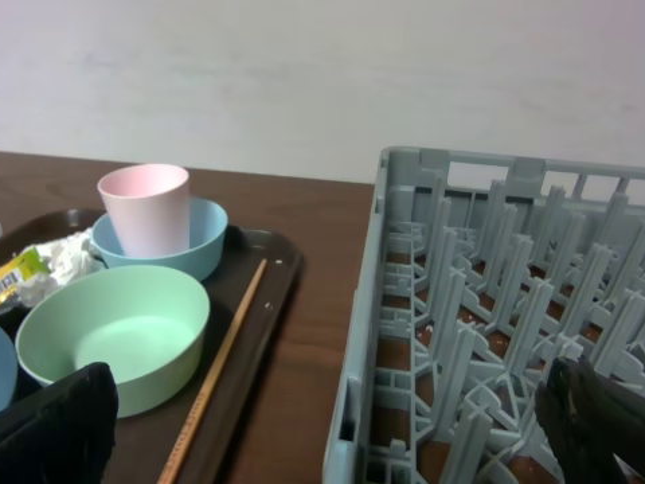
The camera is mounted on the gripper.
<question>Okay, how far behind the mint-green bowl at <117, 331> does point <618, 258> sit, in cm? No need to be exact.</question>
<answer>8cm</answer>
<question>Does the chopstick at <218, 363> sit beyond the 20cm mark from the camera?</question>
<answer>yes</answer>
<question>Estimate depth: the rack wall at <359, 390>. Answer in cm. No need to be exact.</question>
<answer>17cm</answer>
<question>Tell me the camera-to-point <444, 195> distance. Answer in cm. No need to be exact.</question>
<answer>45cm</answer>
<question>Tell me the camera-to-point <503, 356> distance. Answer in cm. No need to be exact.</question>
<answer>33cm</answer>
